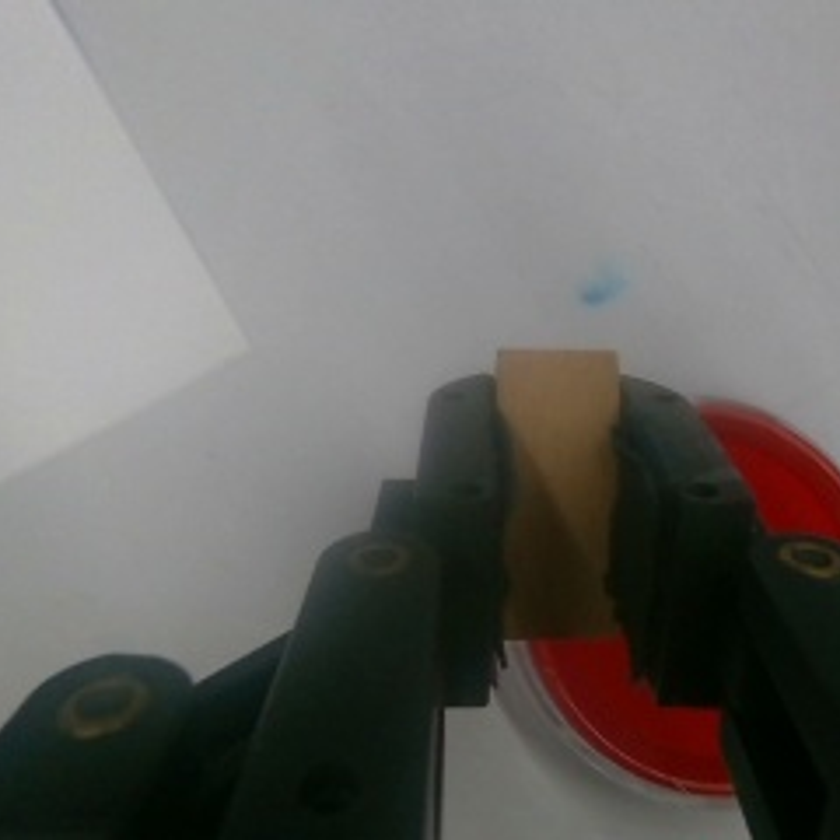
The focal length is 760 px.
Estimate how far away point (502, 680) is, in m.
0.154
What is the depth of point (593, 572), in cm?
9.7
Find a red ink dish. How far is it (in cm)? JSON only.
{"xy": [645, 743], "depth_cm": 14.1}
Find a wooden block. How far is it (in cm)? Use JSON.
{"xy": [554, 383], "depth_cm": 10.0}
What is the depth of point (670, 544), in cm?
7.8
